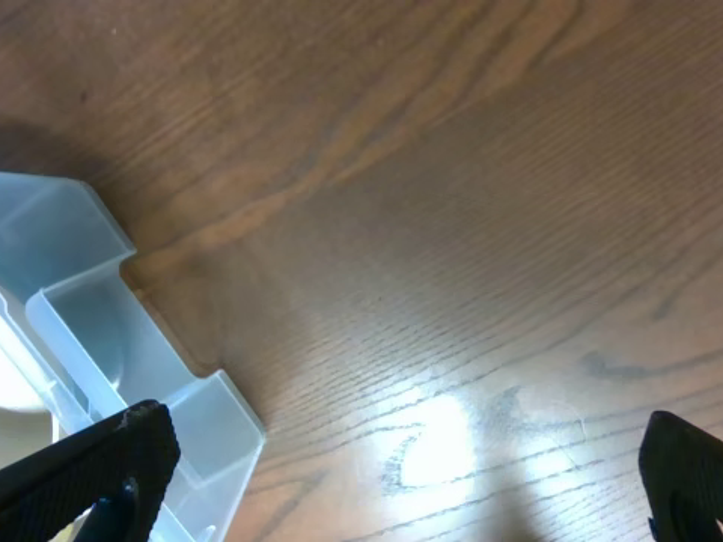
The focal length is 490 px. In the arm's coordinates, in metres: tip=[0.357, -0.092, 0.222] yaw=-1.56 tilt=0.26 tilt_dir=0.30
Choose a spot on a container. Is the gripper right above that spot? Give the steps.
Container: at (29, 247)
Going straight down, the gripper lands at: (428, 258)
Offset right in the picture ≈ -0.227 m
Offset up in the picture ≈ 0.011 m
Picture right, in the arm's axes = (cos(yaw), sin(yaw)) = (cos(-1.56), sin(-1.56)) = (0.011, -1.000)
Picture up, in the arm's axes = (-sin(yaw), cos(yaw)) = (1.000, 0.011)
Move = offset right * picture right + offset up * picture up = -0.227 * (0.011, -1.000) + 0.011 * (1.000, 0.011) = (0.009, 0.227) m
Goal = tip + move = (0.357, -0.092) + (0.009, 0.227) = (0.366, 0.135) m
Length of the move = sqrt(0.009^2 + 0.227^2) = 0.227 m
Lined up (within 0.02 m)? 0.227 >= 0.02, so no
